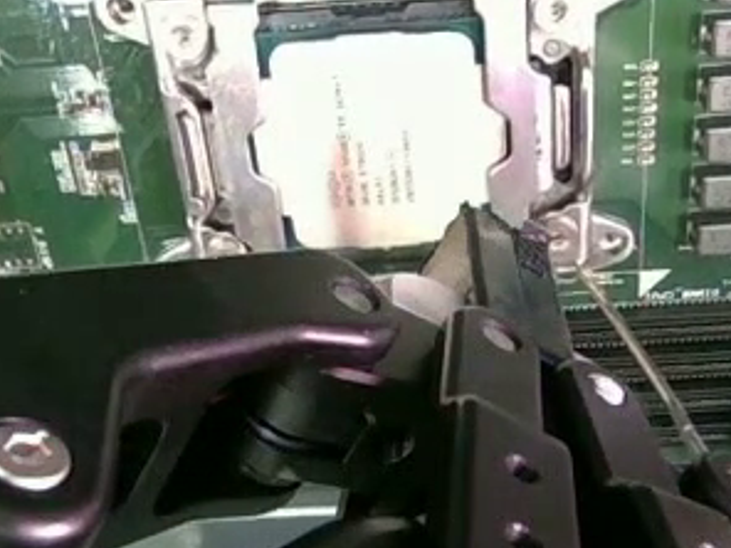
> Does the spot at pixel x=20, y=30 appear closer to the camera than the spot at pixel x=421, y=304 in this picture?
No.
> Is the spot at pixel x=62, y=428 farther from the camera than the spot at pixel x=366, y=208?
No.
> What is the distance between the camera and the silvery cpu cover @ x=561, y=141, in meters?
~0.194 m.
> How far is the silvery cpu cover @ x=561, y=141 to the spot at pixel x=421, y=304, in meters?
~0.077 m.
> Say whether the spot at pixel x=398, y=166 sits closer to the lens than the spot at pixel x=487, y=292 does.
No.
